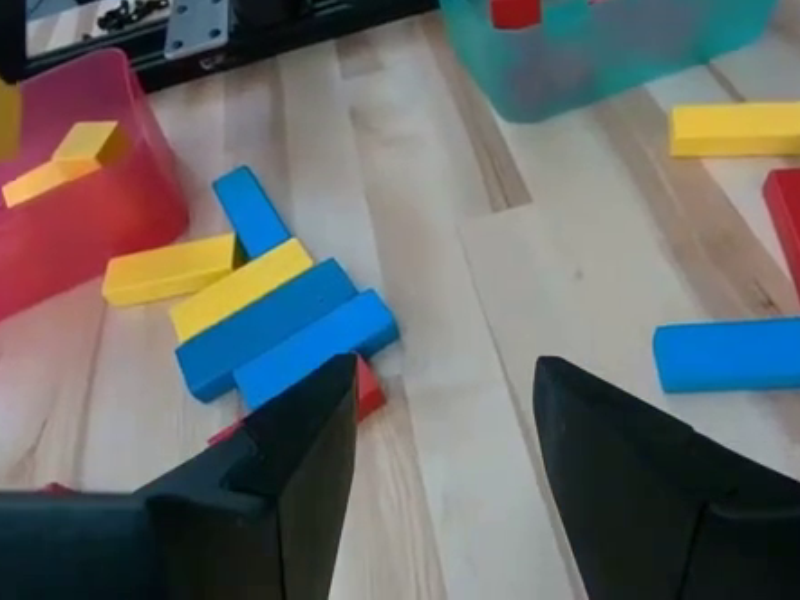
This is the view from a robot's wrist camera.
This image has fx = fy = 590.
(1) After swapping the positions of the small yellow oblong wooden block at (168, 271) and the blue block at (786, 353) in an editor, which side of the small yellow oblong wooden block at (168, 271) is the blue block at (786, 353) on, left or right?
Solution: left
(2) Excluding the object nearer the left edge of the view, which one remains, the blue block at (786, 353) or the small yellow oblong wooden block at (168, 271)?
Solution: the blue block
